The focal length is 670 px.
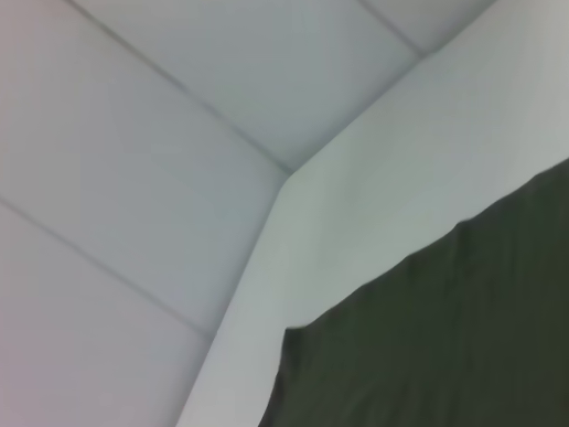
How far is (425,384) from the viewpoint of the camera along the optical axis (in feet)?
1.66

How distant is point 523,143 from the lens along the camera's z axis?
60.5 centimetres

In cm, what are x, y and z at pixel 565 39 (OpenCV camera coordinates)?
(27.9, -17.4, 66.4)

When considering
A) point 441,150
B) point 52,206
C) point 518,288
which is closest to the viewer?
point 518,288

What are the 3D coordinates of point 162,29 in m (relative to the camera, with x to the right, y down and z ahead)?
(-0.213, -0.322, 1.176)

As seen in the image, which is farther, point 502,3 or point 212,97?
point 212,97

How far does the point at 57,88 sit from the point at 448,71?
64.2cm

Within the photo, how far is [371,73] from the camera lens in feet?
3.56

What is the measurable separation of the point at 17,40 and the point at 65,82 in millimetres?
101

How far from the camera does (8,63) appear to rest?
1103 millimetres

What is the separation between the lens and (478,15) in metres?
0.94

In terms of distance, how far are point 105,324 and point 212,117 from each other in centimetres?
45.8

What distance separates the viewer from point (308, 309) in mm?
803

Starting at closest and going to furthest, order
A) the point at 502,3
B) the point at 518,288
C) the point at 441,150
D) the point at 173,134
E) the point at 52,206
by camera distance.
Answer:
the point at 518,288 < the point at 441,150 < the point at 502,3 < the point at 52,206 < the point at 173,134

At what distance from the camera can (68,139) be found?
43.44 inches

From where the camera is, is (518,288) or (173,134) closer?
(518,288)

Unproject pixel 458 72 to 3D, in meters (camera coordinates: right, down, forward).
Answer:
(0.226, -0.184, 0.868)

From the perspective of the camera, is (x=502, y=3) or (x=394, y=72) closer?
(x=502, y=3)

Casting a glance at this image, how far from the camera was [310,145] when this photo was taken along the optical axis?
1.25m

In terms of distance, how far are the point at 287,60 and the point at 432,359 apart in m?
0.72

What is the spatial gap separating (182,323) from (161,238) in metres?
0.15

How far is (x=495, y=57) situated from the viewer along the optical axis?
0.79m

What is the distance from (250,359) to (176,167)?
1.454ft
